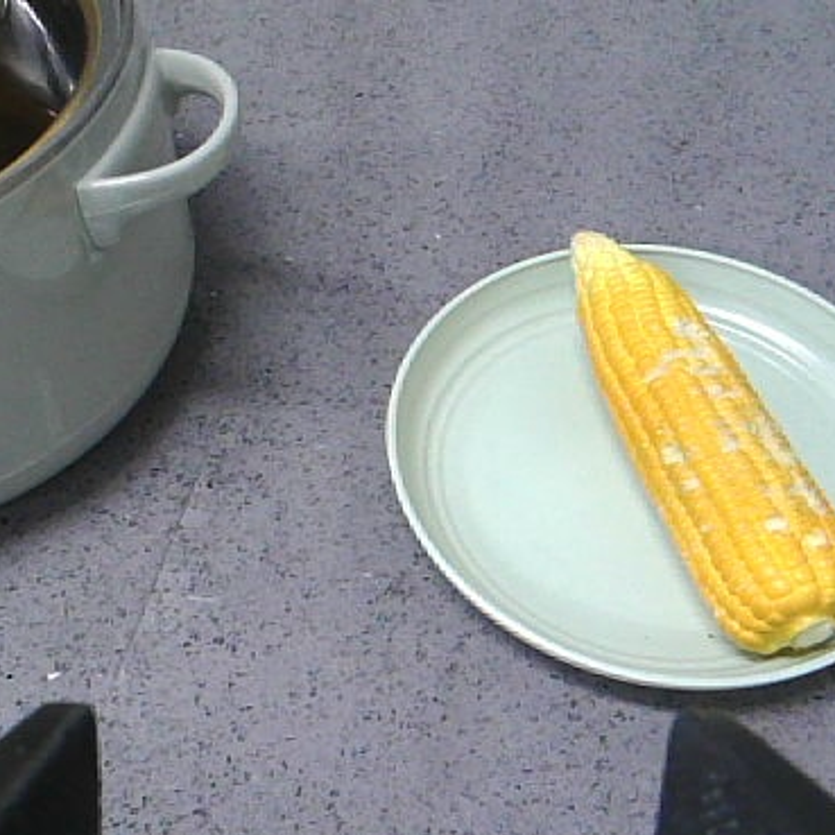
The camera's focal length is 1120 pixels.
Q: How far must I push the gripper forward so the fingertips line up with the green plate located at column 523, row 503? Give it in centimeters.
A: 27.6 cm.
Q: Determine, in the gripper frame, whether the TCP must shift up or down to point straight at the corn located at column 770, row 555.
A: Down.
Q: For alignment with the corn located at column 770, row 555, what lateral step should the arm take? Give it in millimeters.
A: Right by 117 mm.
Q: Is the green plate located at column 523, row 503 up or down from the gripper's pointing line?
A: Down.
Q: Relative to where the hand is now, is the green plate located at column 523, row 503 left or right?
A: Right.
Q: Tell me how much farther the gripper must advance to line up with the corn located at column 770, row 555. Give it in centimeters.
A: 21.4 cm.
